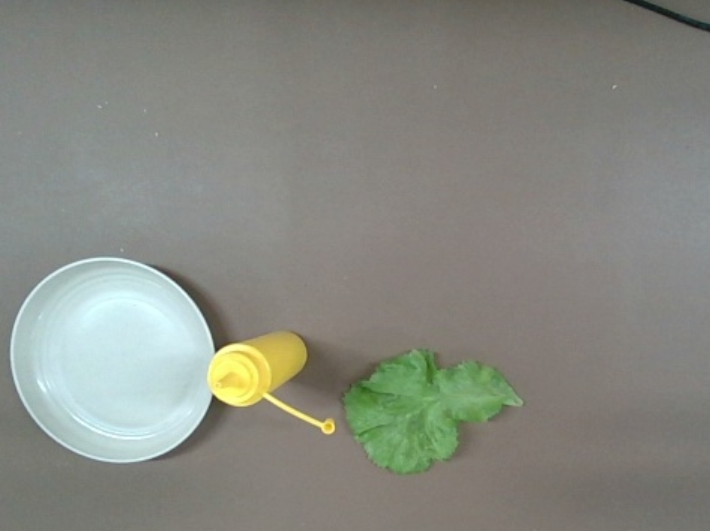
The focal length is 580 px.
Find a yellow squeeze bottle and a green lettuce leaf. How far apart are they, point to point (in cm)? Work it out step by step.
Yellow squeeze bottle: pixel (246, 369), depth ≈ 41.9 cm
Green lettuce leaf: pixel (407, 410), depth ≈ 56.2 cm
Gap in the image plane ≈ 12.0 cm
Depth gap = 56.2 - 41.9 = 14.3 cm
Distance = √(gap in the image plane² + depth gap²) = √(12.0² + 14.3²) = 18.7 cm
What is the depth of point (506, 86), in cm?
53.5
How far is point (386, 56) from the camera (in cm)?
53.3
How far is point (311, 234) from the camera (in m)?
0.556
